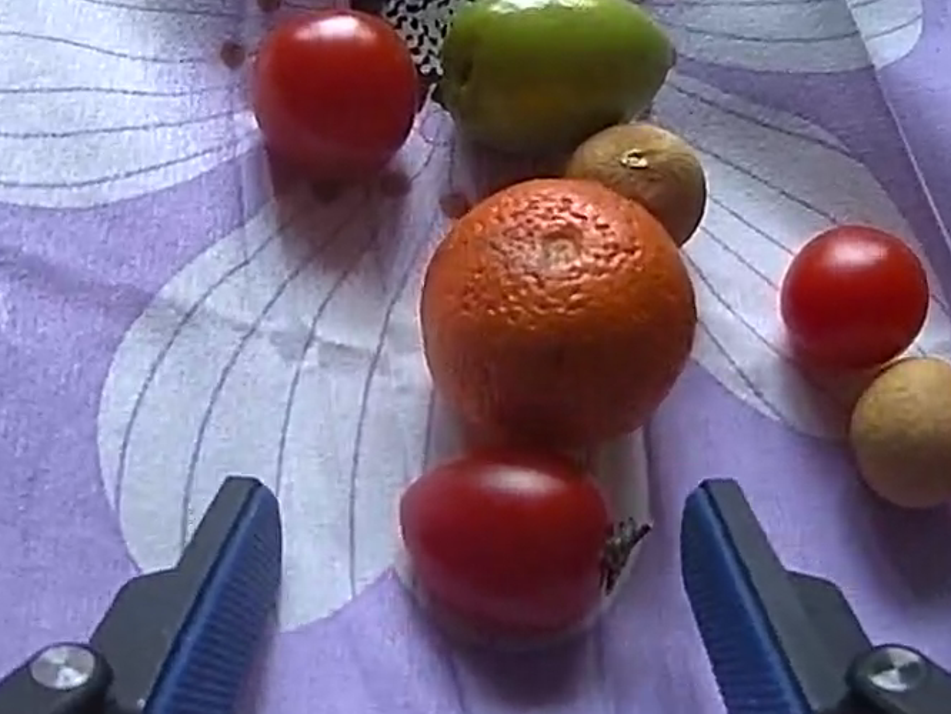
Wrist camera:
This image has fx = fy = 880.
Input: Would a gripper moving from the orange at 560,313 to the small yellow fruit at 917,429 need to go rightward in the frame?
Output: yes
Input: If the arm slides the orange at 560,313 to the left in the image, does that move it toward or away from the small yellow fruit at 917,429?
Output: away from
